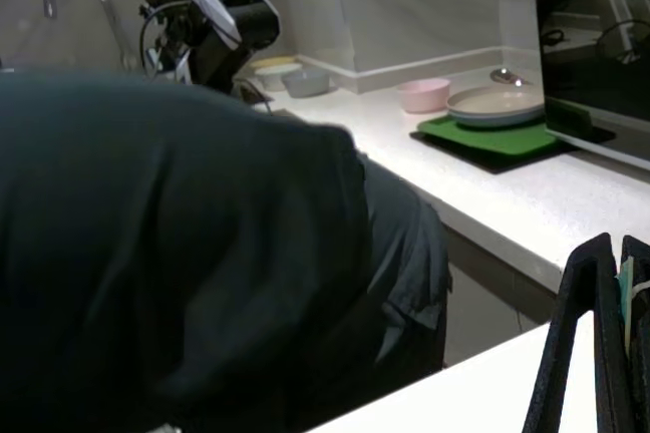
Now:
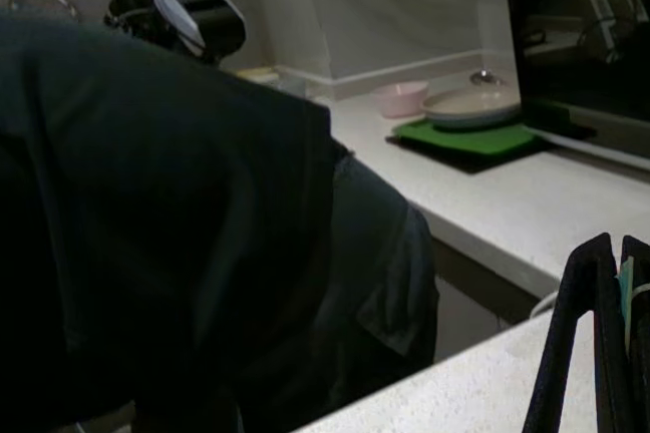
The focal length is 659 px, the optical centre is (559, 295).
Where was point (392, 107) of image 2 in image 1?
[415, 103]
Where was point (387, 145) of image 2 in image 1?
[411, 141]
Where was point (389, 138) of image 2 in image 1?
[413, 134]
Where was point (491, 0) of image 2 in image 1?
out of view
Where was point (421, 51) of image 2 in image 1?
[443, 47]
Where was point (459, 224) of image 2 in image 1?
[485, 222]
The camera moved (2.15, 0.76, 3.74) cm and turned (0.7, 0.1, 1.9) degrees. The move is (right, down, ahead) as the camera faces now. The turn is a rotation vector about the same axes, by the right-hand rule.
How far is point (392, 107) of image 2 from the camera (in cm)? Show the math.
In image 1: (415, 103)
Lens distortion: small
Corrected for the turn = (415, 103) rotated by (-0.7, -0.1, -1.9) degrees = (408, 117)
Disparity in x = 408 - 392 = 16 px
Pixels from centre = 408 - 559 = -151 px
Depth = (focal length × move right - pixels from centre × move ahead) / disparity = (659 × 2.15 - (-151) × 3.74) / 16 = (1416.85 - (-564.74)) / 16 = 1981.59 / 16 = 123.8 cm
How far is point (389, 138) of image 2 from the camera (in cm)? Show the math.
In image 1: (413, 134)
Lens distortion: small
Corrected for the turn = (413, 134) rotated by (-0.7, -0.1, -1.9) degrees = (407, 147)
Disparity in x = 407 - 389 = 18 px
Pixels from centre = 407 - 559 = -152 px
Depth = (focal length × move right - pixels from centre × move ahead) / disparity = (659 × 2.15 - (-152) × 3.74) / 18 = (1416.85 - (-568.48)) / 18 = 1985.33 / 18 = 110.3 cm
